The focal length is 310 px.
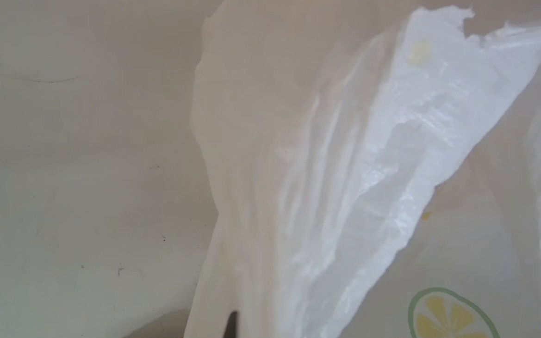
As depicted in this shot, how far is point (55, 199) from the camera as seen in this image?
246mm

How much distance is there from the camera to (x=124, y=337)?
0.241 metres

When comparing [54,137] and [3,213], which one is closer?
[3,213]

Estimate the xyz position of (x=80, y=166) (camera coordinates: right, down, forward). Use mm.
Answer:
(-165, -2, 258)

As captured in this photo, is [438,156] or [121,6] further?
[121,6]

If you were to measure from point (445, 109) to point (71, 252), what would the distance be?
0.270 metres

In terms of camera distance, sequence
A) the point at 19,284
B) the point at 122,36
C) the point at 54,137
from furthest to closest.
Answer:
the point at 122,36
the point at 54,137
the point at 19,284

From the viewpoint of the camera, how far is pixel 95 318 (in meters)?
0.237

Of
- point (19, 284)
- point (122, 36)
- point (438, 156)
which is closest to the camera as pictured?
point (438, 156)

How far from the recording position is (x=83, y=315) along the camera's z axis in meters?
0.235

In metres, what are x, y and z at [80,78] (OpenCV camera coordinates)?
(-0.178, -0.079, 0.274)

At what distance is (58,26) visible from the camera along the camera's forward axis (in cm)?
27.9

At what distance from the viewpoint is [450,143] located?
9.6 centimetres

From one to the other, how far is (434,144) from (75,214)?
26.4 centimetres

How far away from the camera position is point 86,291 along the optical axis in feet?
0.785

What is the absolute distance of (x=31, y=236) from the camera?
0.235 m

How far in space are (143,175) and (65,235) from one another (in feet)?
0.244

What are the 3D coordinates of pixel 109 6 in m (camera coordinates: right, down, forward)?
(-0.165, -0.156, 0.300)

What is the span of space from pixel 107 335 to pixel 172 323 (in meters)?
0.050

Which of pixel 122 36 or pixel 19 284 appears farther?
pixel 122 36

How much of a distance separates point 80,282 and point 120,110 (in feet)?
0.464

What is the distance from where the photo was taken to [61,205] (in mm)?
247

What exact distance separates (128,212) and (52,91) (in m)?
0.124
